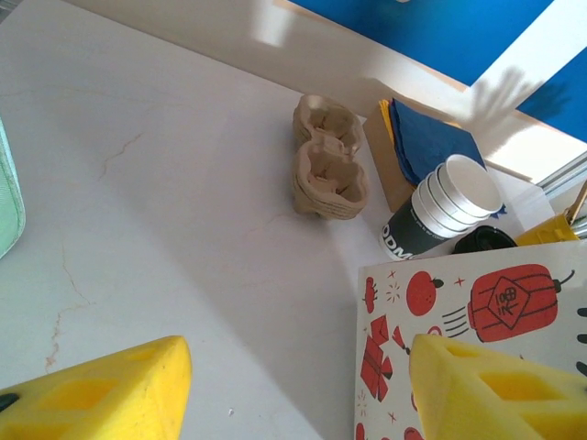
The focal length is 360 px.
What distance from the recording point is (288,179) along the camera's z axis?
1.766 feet

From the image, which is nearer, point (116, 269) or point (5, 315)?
point (5, 315)

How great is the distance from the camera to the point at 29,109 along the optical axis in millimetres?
422

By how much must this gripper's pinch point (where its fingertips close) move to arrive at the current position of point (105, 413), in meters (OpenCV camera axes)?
(-0.032, -0.003, -0.036)

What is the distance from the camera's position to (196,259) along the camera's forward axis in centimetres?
40.9

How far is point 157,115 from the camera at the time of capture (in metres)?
0.500

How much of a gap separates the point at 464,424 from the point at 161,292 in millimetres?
352

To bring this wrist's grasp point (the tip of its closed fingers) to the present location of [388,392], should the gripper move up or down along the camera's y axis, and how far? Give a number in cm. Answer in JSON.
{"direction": "down", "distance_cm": 11.7}

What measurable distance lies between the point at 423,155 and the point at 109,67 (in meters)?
0.505

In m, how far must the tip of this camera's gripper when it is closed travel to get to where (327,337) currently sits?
0.349

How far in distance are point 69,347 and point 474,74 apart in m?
0.761

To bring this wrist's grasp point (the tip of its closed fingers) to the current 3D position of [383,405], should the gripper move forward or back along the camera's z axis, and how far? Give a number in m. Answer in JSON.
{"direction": "forward", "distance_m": 0.223}

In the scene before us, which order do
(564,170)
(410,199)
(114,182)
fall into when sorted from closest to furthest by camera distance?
1. (114,182)
2. (410,199)
3. (564,170)

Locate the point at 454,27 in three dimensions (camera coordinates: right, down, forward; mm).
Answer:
(273, -328, 608)

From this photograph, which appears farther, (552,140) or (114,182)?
(552,140)

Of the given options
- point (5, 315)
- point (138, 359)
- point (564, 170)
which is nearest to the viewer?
point (138, 359)

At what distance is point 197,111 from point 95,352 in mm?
356

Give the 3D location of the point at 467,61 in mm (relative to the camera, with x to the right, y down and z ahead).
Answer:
(319, -291, 659)

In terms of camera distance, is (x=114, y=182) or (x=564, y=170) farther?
(x=564, y=170)

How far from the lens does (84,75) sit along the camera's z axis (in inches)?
19.11

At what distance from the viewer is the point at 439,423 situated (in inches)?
3.02

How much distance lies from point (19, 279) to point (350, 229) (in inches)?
15.65

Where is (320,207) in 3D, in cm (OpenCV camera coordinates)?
(3.4, -1.5, 46.1)

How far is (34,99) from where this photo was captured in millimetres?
433

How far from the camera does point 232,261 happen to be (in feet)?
1.400

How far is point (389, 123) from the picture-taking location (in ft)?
2.067

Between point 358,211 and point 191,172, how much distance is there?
224 mm
